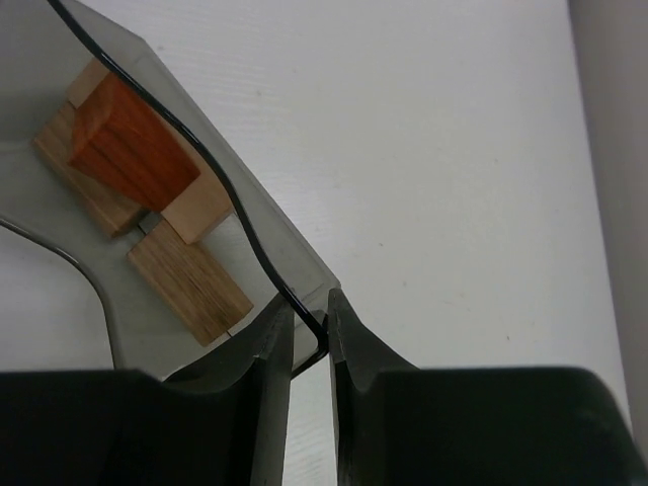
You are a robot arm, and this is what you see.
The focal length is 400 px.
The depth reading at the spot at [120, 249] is 176 millimeters.
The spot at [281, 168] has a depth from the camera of 262 millimeters.
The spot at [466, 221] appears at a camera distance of 340 millimeters.
